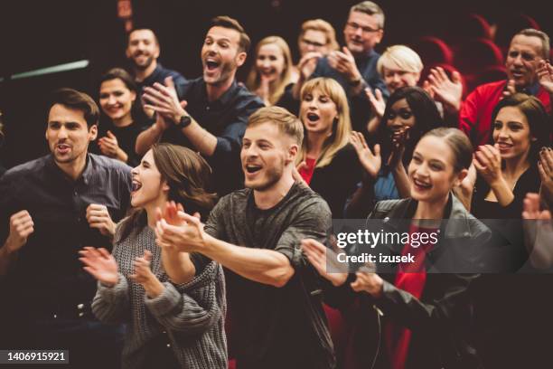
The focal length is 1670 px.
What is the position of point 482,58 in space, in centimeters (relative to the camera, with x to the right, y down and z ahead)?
(105, -64, 852)

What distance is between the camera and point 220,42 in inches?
273

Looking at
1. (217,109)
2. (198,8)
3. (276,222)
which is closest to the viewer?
(276,222)

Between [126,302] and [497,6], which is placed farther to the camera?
[497,6]

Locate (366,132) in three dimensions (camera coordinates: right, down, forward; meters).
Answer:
(0.36, -0.21, 6.68)

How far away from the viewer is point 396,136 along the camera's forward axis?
601 cm

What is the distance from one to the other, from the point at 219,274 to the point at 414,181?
0.69m

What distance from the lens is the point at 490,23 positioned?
8930 millimetres

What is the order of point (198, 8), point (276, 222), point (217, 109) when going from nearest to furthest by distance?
point (276, 222) → point (217, 109) → point (198, 8)

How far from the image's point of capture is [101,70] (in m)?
7.79

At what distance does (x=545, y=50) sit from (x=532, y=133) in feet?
2.29

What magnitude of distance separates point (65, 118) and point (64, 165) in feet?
0.58

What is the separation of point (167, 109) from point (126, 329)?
1.10m

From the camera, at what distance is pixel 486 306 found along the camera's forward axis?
546 cm

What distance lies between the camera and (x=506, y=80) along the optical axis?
6531mm

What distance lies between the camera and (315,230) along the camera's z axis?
518 cm

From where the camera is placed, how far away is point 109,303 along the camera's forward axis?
5.29m

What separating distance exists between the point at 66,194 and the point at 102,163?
198 mm

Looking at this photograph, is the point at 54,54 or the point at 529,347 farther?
the point at 54,54

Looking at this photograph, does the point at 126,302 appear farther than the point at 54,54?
No

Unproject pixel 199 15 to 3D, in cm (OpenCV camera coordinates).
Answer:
(-39, -86, 850)

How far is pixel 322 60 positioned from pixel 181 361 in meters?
2.52

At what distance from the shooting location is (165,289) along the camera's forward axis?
5027 millimetres
